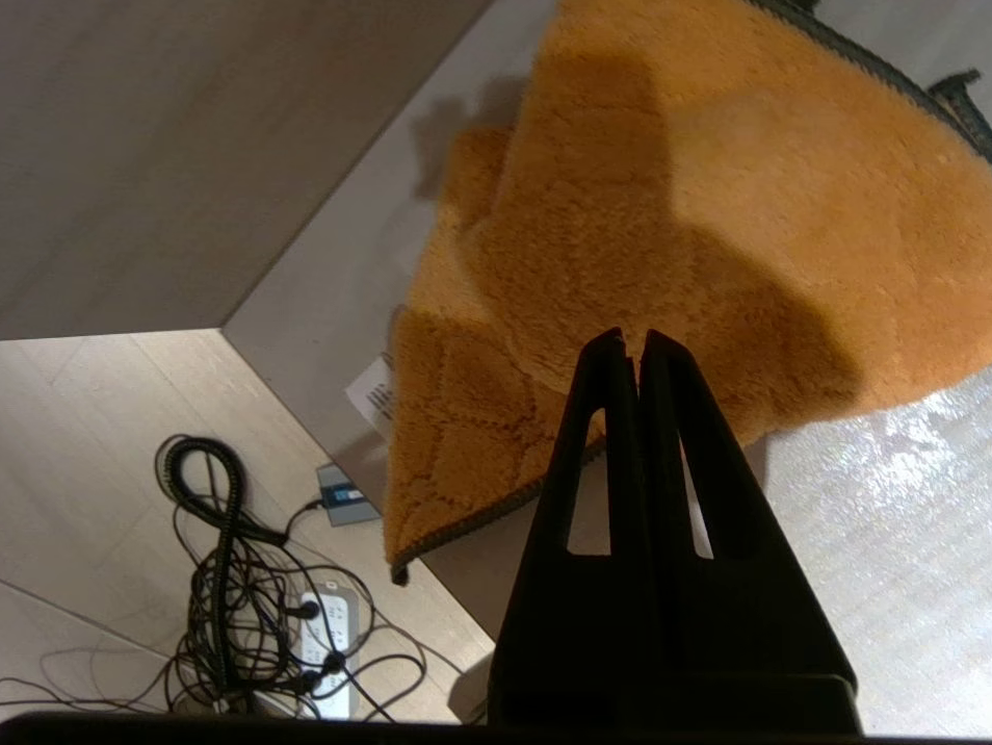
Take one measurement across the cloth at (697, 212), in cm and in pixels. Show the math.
Actual size ~ 18.2 cm
Edges: (397, 316), (980, 115)
Apparent size = sqrt((980 - 397)**2 + (316 - 115)**2) = 617 px
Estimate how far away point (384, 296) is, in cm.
24.0
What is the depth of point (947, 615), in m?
0.214
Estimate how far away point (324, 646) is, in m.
1.096
